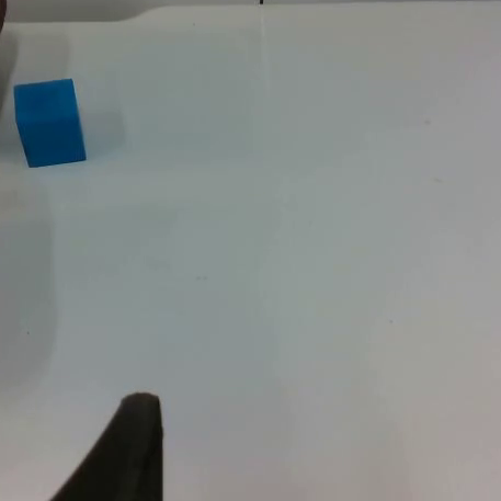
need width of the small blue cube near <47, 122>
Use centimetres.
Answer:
Close to 5 centimetres.
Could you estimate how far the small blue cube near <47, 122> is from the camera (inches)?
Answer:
The depth is 21 inches.
